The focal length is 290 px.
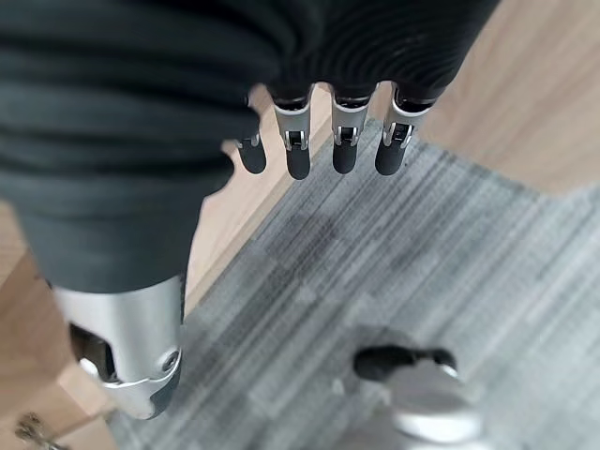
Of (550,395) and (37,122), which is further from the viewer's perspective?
(550,395)

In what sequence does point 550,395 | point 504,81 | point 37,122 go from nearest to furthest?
point 37,122 < point 504,81 < point 550,395

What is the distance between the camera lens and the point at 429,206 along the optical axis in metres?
0.604

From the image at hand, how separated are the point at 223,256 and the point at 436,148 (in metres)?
0.492

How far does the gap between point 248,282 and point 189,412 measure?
30.8cm

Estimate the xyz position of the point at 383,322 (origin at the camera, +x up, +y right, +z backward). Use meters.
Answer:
(-0.168, 0.195, -0.592)

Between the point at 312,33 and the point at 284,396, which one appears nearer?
the point at 312,33

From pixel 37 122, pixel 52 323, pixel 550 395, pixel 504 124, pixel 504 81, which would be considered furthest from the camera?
pixel 52 323

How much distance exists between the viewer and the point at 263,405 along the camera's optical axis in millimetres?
617

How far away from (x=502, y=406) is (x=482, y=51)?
0.584 m

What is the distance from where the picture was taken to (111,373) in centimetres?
7.6

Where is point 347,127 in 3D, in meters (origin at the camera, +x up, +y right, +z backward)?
(0.058, 0.032, -0.155)

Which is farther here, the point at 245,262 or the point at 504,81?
the point at 245,262

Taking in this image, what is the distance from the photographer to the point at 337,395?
59.2 centimetres

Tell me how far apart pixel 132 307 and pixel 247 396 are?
0.645 m

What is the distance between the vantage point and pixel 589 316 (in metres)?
0.535

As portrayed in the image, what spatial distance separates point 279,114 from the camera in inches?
5.35

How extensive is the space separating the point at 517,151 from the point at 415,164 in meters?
0.177

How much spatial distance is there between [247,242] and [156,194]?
2.011 ft

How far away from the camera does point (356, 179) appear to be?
63.6 centimetres

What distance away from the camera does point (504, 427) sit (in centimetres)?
53.3

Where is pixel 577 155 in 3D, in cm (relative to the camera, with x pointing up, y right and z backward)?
(11.5, 40.4, -40.9)

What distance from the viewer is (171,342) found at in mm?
83
